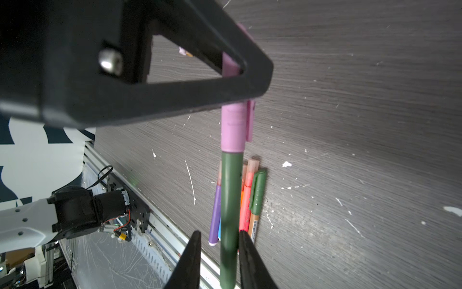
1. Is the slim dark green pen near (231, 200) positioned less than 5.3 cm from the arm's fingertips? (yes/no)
Yes
